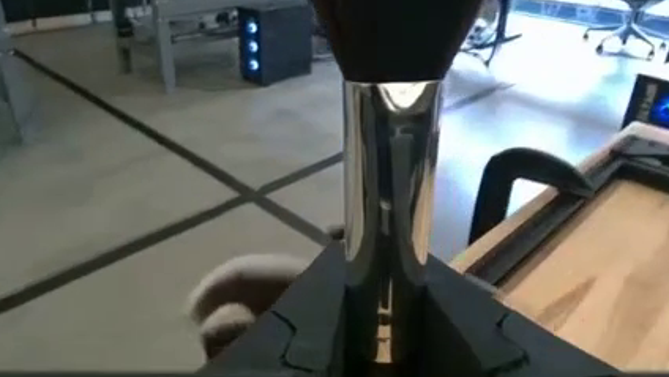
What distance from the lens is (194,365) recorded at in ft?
4.444

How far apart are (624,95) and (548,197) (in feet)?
10.975

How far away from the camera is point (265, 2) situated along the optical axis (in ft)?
10.422

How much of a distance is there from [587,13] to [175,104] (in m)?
3.104

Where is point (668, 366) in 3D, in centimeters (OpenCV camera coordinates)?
(21.1, 11.3, 32.3)

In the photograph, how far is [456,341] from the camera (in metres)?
0.071

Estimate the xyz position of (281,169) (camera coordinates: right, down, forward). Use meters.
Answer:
(-0.241, -0.087, 2.328)

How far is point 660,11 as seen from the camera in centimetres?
371.4

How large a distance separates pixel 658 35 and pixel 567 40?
0.620 metres

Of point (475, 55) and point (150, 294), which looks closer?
point (150, 294)

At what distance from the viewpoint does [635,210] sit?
1.602ft

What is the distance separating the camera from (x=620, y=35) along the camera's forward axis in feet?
12.355

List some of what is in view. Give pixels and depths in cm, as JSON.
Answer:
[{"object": "brush", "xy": [390, 84], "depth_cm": 7.0}]

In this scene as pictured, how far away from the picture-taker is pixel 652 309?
14.56 inches

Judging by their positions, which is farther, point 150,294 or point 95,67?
point 95,67

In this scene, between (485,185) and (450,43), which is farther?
(485,185)

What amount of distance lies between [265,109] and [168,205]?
1.093 metres

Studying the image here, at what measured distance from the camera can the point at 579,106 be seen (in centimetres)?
307.6
